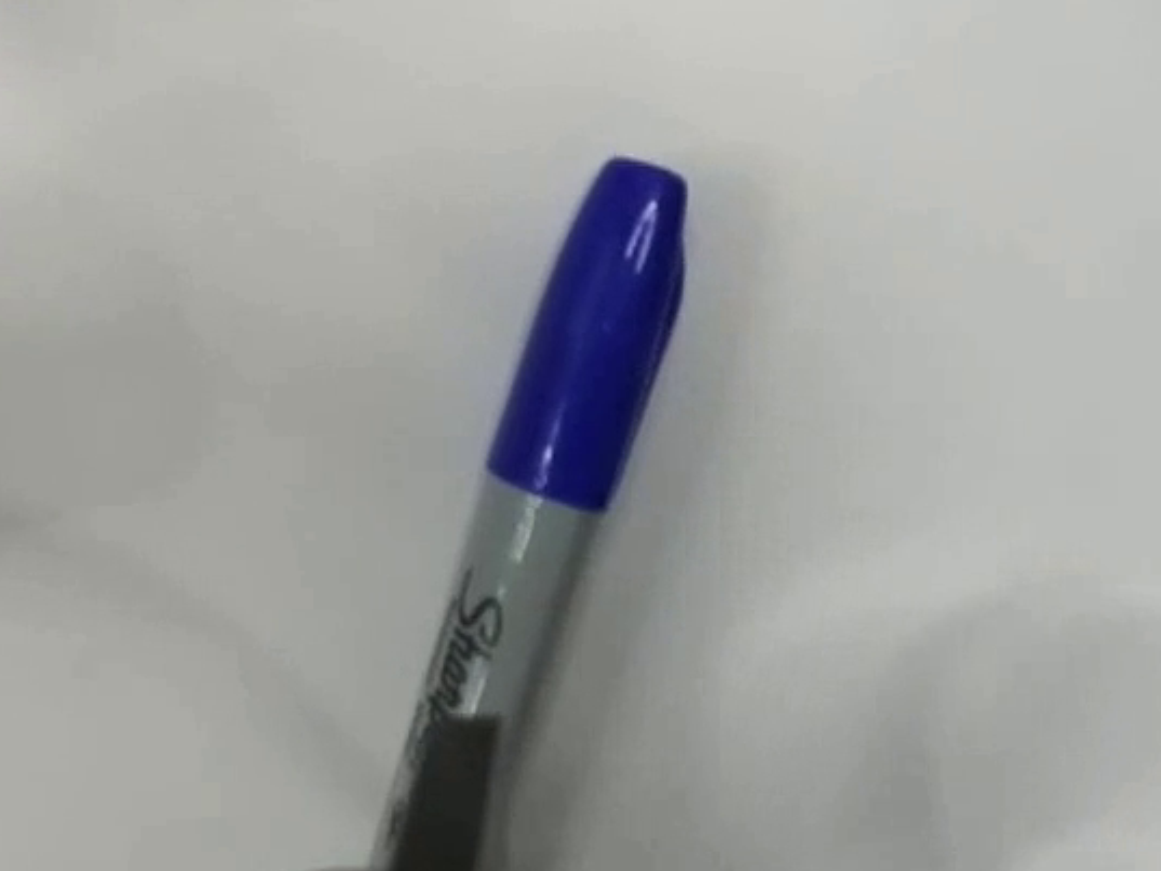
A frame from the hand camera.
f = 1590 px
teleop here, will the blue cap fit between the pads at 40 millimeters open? yes
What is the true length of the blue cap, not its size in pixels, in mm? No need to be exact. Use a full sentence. Lengthwise, the blue cap comes in at around 49 millimeters.
